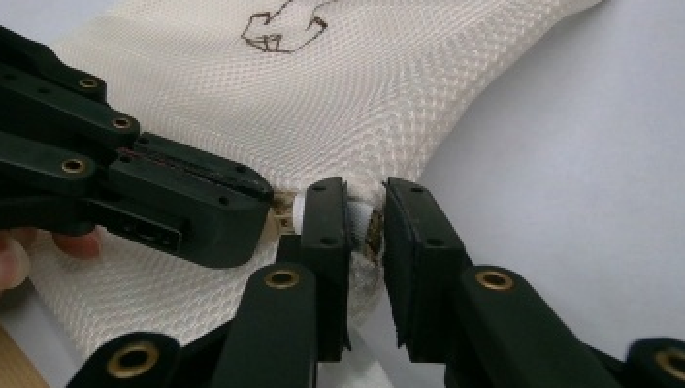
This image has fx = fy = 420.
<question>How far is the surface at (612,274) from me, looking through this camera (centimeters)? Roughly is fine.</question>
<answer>13 cm</answer>
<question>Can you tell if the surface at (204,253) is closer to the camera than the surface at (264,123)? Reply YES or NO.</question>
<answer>YES</answer>
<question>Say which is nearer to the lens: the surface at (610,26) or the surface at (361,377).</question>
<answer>the surface at (361,377)</answer>
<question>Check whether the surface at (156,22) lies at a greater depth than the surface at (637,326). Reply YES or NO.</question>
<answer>YES</answer>
